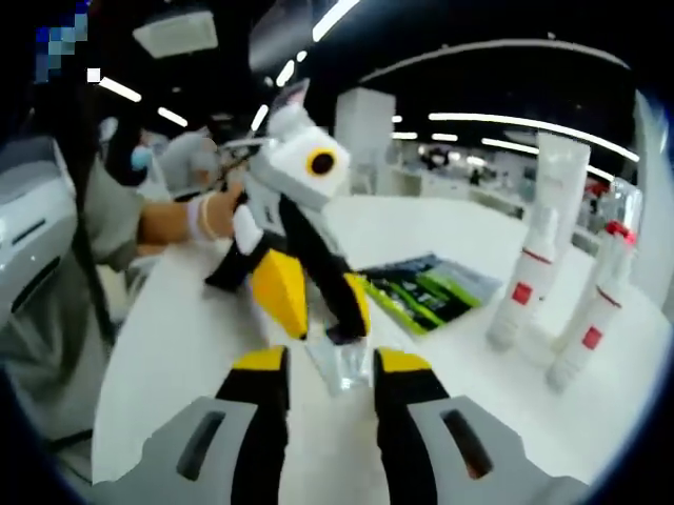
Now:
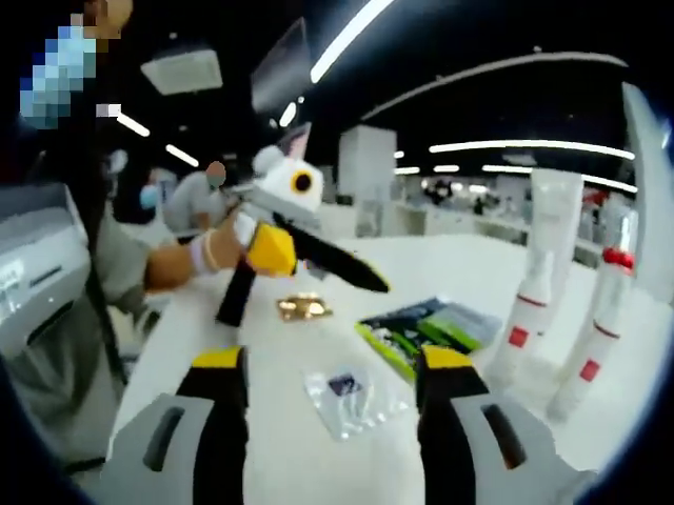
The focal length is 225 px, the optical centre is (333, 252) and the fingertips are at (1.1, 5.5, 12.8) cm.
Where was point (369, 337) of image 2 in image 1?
[367, 287]
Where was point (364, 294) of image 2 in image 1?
[361, 246]
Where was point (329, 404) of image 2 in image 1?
[326, 354]
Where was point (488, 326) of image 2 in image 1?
[485, 285]
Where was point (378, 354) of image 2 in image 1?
[377, 303]
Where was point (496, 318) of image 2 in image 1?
[494, 278]
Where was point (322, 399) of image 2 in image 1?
[319, 348]
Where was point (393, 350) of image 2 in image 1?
[392, 301]
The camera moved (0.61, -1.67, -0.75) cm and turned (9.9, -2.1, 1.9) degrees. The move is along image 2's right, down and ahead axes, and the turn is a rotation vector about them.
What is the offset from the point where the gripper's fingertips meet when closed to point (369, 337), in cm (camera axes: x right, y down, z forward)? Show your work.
Same point in image 1: (367, 287)
Lens distortion: too large to triangulate
Depth ~ 21.7 cm
Right of the camera ~ 3.6 cm
Down from the camera ~ 8.7 cm
Offset = (right, down, depth) - fingertips = (3.6, 8.7, 21.7) - (1.1, 5.5, 12.8) = (2.5, 3.2, 8.9) cm
If I closed now, would that point be between the fingertips? no
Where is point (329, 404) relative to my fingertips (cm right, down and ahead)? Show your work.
Same point in image 1: (326, 354)
Lens distortion: too large to triangulate
Depth ~ 13.5 cm
Right of the camera ~ -0.3 cm
Down from the camera ~ 11.0 cm
Offset = (right, down, depth) - fingertips = (-0.3, 11.0, 13.5) - (1.1, 5.5, 12.8) = (-1.4, 5.5, 0.7) cm
If I closed now, would that point be between the fingertips? no
